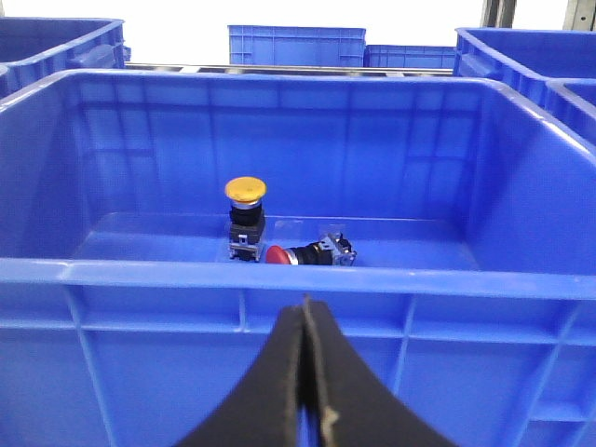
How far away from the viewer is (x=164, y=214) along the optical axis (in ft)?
1.714

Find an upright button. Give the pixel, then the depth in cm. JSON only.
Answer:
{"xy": [246, 209], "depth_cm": 42.8}

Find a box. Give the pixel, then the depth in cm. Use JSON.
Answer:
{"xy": [280, 278], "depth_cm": 18.1}

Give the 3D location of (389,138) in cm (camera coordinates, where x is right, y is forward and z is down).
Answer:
(9.8, 47.6, -7.7)

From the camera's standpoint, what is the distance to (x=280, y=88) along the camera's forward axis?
0.448 metres

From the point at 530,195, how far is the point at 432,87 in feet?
0.487

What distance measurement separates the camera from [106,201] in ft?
1.676

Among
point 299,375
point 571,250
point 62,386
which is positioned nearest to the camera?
point 299,375

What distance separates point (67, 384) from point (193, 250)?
263mm

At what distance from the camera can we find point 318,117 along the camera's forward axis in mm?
464

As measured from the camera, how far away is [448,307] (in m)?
0.187

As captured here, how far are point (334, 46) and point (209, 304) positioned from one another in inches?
55.01

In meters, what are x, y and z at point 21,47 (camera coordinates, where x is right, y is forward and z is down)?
(-0.446, 0.755, -0.271)

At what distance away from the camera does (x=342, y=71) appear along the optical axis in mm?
1141

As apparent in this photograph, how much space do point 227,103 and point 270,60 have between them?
109.3 cm

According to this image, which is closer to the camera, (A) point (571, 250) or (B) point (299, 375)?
(B) point (299, 375)

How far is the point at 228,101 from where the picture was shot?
456 mm

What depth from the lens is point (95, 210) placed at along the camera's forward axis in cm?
50.0

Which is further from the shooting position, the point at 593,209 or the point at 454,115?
the point at 454,115

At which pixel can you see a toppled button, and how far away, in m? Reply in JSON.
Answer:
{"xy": [307, 253], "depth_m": 0.414}
